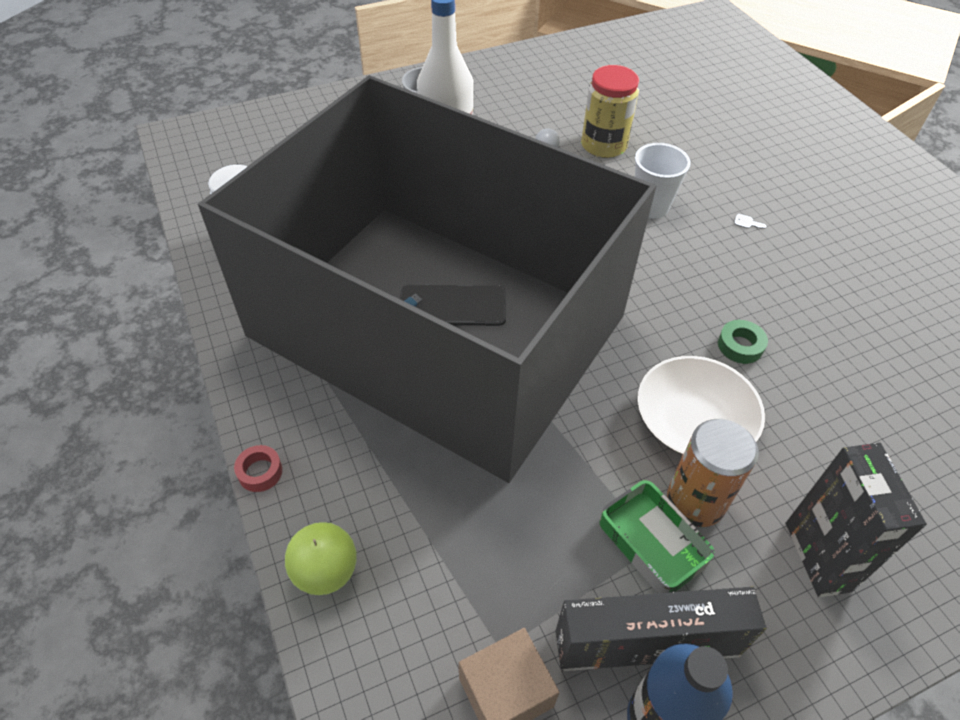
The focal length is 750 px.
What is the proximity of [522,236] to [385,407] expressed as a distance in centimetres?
29.9

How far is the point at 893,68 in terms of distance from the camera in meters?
1.521

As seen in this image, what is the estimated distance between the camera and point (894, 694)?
0.710 metres

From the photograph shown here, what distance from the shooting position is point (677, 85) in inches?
53.02

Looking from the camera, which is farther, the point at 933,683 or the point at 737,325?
the point at 737,325

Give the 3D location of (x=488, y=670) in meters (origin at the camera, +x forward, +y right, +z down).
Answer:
(0.666, 0.008, 0.277)

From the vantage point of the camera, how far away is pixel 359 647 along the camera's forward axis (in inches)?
28.72

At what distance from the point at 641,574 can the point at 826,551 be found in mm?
183

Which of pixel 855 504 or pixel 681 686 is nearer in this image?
pixel 681 686

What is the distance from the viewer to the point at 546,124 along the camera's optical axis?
1.267 meters

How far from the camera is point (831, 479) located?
2.354 feet

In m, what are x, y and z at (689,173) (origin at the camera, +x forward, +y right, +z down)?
(1.192, 0.335, -0.298)

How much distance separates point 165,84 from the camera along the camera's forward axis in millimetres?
2696

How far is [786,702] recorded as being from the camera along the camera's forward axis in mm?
704

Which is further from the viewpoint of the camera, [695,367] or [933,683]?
[695,367]

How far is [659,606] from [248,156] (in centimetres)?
93.1

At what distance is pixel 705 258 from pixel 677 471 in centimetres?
40.4

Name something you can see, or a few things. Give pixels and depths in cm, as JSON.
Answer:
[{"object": "box", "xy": [853, 520], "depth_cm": 68.9}, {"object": "jar", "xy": [610, 111], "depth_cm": 113.9}]
